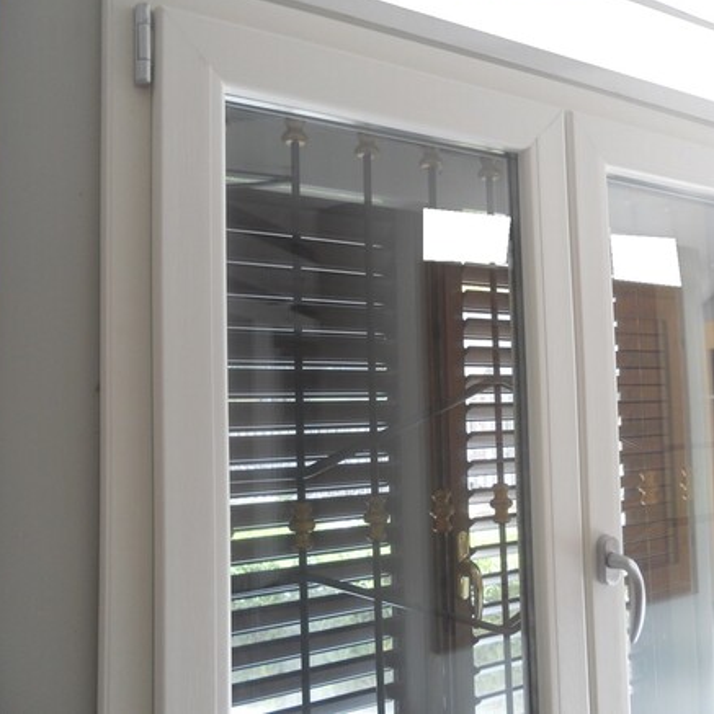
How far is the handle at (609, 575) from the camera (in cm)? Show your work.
Opposite edges: (599, 536), (643, 628)
Physical span ≈ 15.0 cm
Span in pixels = sqrt((643 - 599)^2 + (628 - 536)^2) = 102 px
Focal length ≈ 760 px
Depth = focal length * physical span / span in pixels = 760 * 15.0 / 102 = 111.8 cm
